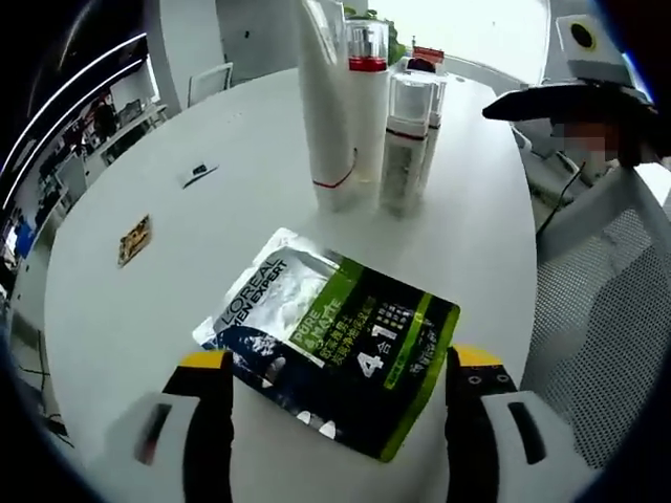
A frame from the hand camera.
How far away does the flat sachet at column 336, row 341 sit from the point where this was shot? 13.4cm
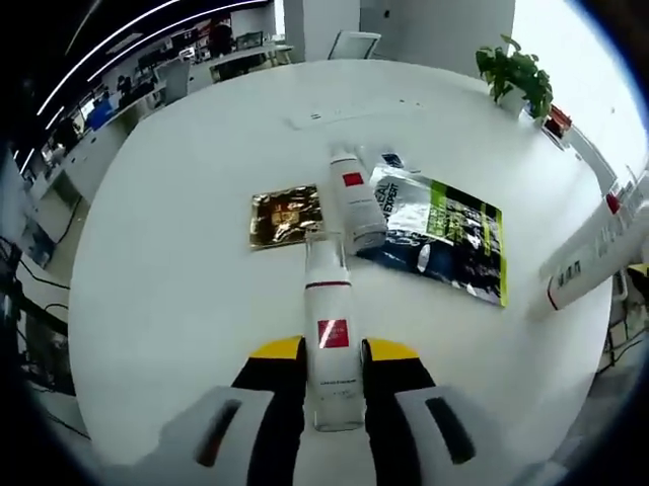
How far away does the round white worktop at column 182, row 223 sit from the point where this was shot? 19.0cm
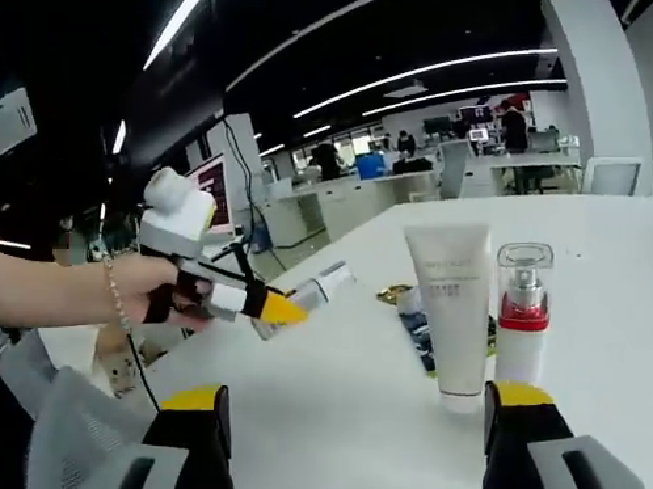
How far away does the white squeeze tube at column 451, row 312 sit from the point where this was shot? 18.3cm
